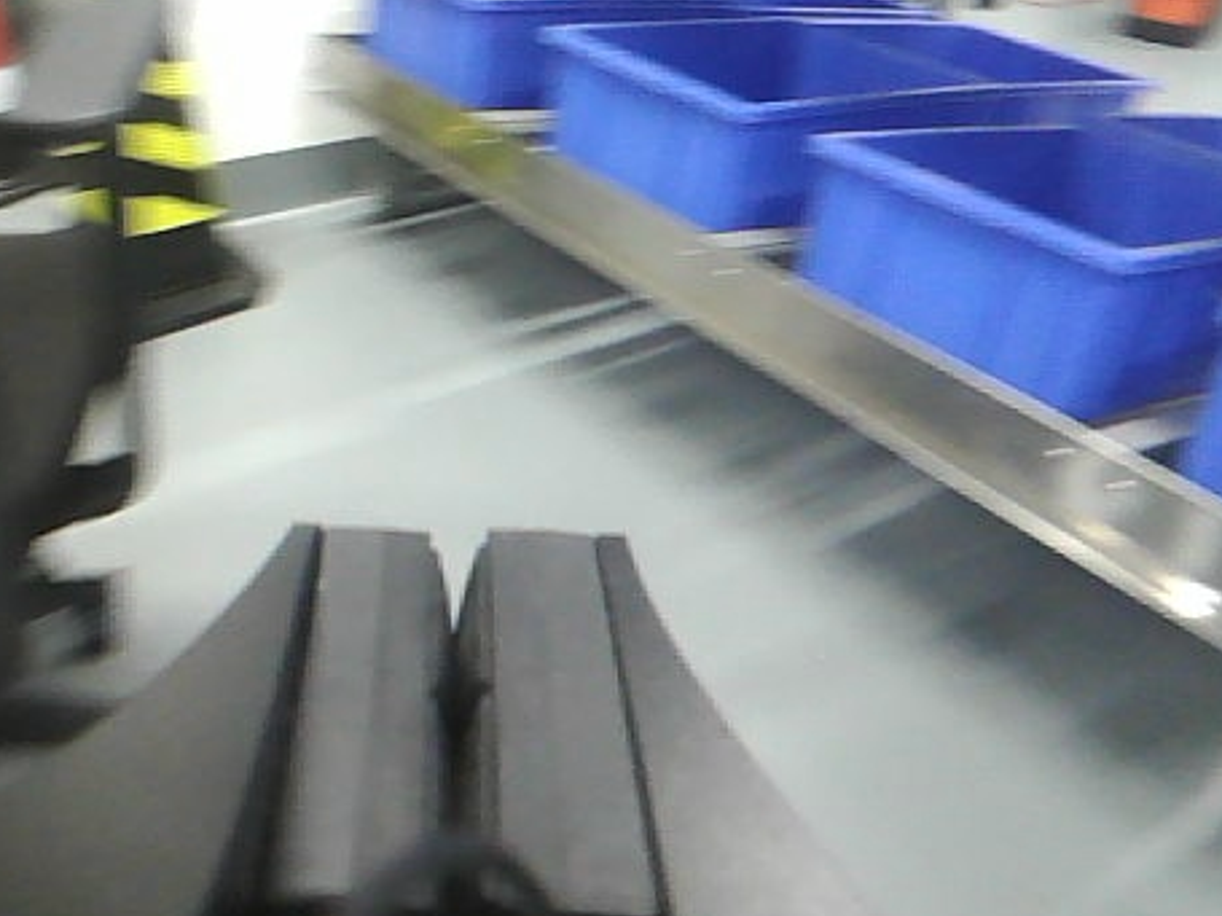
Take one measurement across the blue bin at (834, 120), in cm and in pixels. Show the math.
Physical span ≈ 74.7 cm
Opposite edges: (558, 131), (1113, 110)
Apparent span = sqrt((1113 - 558)^2 + (131 - 110)^2) = 555 px
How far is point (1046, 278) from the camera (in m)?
1.25
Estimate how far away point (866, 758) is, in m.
1.29
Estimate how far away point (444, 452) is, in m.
1.75
